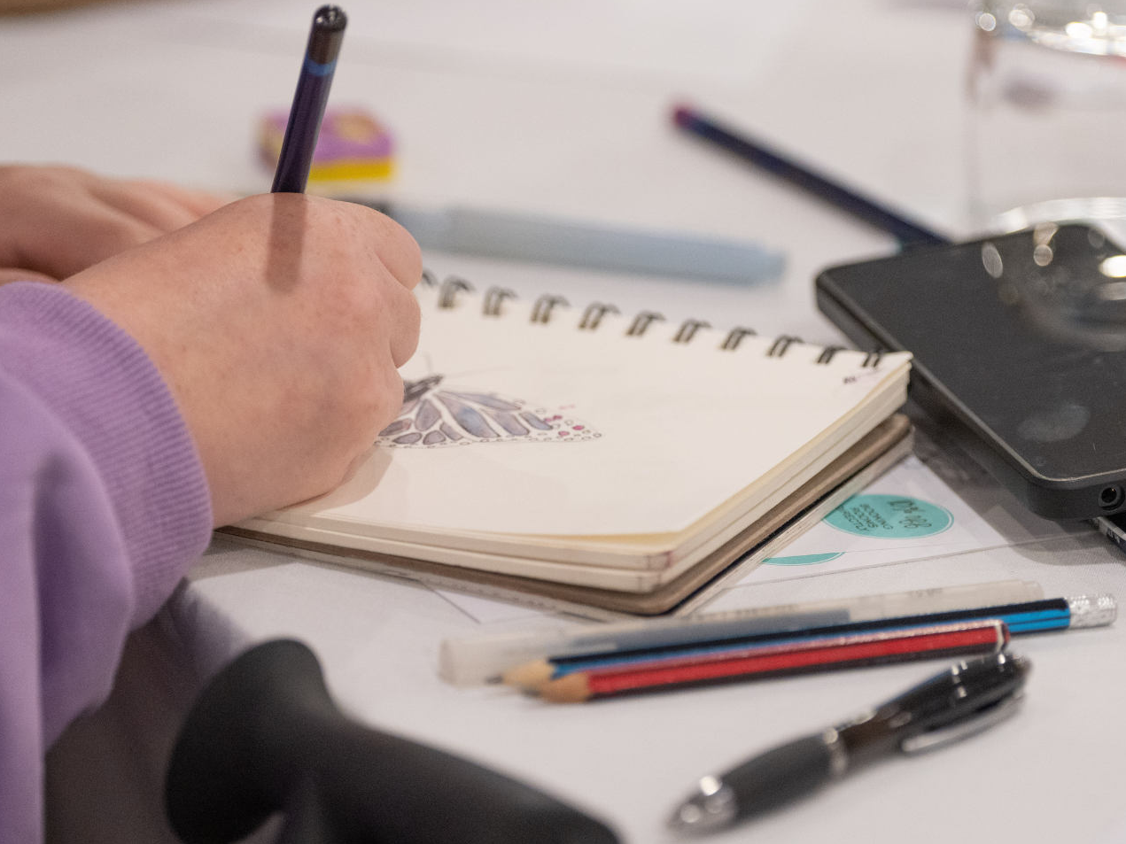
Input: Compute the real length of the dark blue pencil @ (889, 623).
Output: 16.2 cm.
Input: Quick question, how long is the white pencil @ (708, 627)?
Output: 15.2 cm.
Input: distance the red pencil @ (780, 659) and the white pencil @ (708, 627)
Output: 2.0 cm.
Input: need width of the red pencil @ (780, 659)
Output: 0.8 cm.
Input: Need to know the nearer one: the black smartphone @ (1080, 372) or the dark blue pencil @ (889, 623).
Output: The dark blue pencil.
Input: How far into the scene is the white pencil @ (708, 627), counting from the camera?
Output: 59.7 cm.
